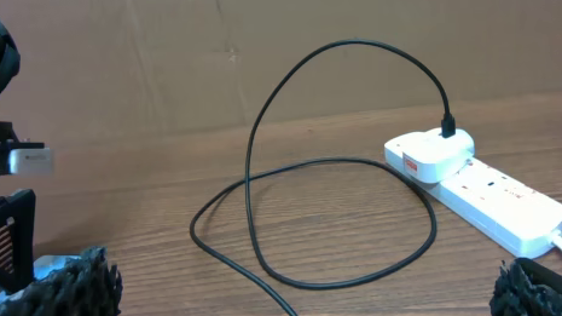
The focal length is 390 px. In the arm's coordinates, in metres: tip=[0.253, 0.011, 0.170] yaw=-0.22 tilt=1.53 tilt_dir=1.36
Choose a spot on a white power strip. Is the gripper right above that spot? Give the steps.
White power strip: at (497, 193)
Spot straight below the gripper: below the picture
Error right in the picture ≈ 0.141 m
Error up in the picture ≈ 0.227 m
Picture right, in the arm's axes = (cos(yaw), sin(yaw)) = (cos(-0.22), sin(-0.22)) = (0.976, -0.218)
Picture up, in the arm's axes = (-sin(yaw), cos(yaw)) = (0.218, 0.976)
Move = error right × picture right + error up × picture up = 0.141 × (0.976, -0.218) + 0.227 × (0.218, 0.976) = (0.187, 0.191) m
Target = tip + move = (0.253, 0.011) + (0.187, 0.191) = (0.440, 0.202) m
Distance to move = √(0.187² + 0.191²) = 0.267 m
Lined up (within 0.02 m)? 0.267 ≥ 0.02, so no
